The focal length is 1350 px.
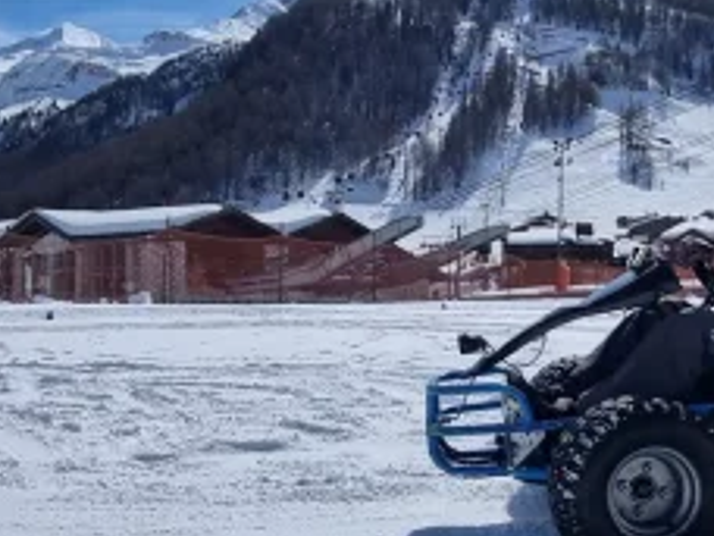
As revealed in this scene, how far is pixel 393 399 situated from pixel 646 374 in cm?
401

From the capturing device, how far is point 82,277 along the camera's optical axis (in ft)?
119

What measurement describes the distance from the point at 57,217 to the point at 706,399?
198ft

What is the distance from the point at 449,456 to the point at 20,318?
13.5m

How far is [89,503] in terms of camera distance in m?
5.67

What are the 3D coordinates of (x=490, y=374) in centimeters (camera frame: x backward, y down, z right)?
(-526, 42, 52)

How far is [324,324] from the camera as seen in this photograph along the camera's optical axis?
16.0 m

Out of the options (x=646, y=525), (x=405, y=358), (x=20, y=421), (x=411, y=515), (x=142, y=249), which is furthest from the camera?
(x=142, y=249)

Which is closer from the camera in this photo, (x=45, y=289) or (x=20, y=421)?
(x=20, y=421)

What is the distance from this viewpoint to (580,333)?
1290cm

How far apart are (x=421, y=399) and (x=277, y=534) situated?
3.58 m

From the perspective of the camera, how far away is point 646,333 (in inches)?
185

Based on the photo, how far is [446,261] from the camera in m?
41.5

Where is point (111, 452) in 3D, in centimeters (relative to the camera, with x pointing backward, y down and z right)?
(-683, 91, -121)

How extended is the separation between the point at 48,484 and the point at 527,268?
123ft

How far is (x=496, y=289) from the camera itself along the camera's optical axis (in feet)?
136

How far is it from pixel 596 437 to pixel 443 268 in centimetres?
3797

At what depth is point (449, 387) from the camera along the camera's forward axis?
5.00 metres

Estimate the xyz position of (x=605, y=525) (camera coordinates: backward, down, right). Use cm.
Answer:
(-423, 82, 79)

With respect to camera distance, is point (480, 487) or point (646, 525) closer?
point (646, 525)

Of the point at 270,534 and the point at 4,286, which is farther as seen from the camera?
the point at 4,286

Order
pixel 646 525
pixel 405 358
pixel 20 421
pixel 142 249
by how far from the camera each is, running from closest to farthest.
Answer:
pixel 646 525 < pixel 20 421 < pixel 405 358 < pixel 142 249

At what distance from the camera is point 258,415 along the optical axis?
26.0 feet
